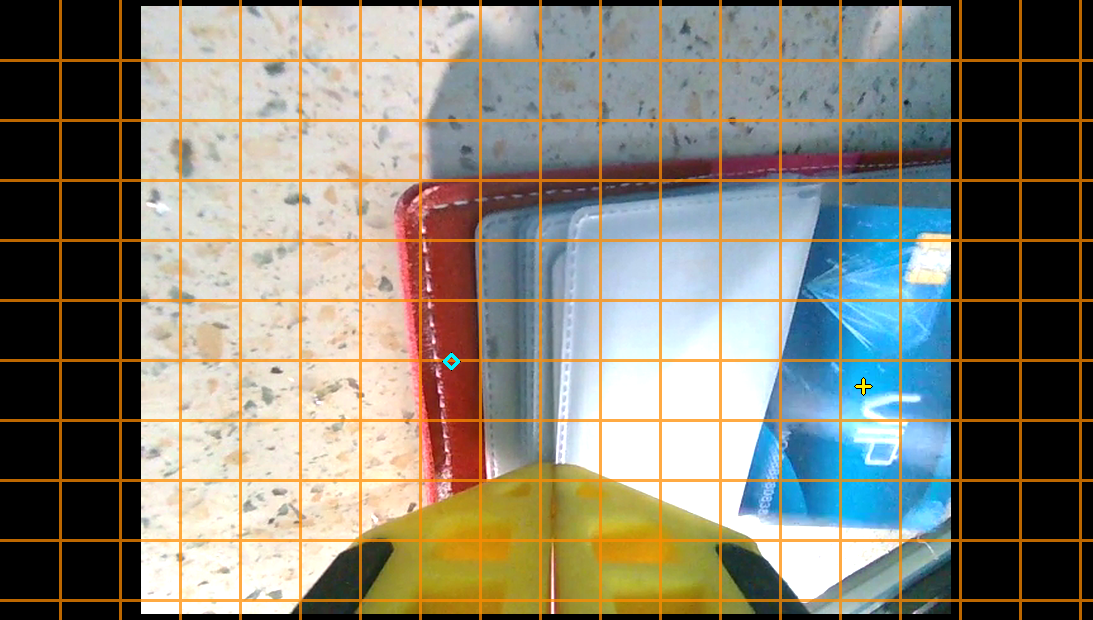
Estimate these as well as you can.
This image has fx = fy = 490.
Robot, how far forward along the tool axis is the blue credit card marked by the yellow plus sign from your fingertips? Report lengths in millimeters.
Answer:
~27 millimeters
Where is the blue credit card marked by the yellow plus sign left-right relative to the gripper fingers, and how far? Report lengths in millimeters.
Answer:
right: 72 millimeters
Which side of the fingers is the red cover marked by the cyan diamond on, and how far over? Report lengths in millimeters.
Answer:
left: 16 millimeters
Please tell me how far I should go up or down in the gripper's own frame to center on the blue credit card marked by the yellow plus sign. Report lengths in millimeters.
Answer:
up: 5 millimeters
